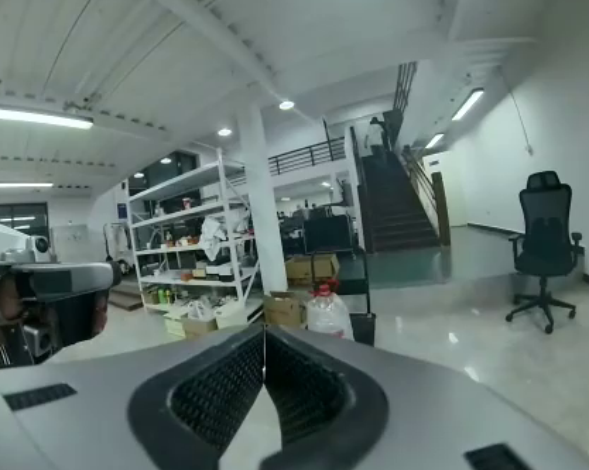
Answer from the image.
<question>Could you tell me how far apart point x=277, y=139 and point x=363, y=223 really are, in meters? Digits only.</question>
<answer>6.23</answer>
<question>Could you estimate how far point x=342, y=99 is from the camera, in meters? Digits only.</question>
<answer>6.82</answer>
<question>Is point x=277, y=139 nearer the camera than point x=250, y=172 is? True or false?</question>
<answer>false</answer>
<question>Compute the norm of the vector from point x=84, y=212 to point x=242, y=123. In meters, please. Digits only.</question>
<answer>5.14</answer>
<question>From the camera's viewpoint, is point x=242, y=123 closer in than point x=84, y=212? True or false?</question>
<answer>true</answer>
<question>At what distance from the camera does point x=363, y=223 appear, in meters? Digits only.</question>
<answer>4.01</answer>
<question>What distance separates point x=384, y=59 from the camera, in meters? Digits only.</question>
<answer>1.84</answer>
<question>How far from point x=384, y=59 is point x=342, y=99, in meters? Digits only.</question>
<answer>5.85</answer>
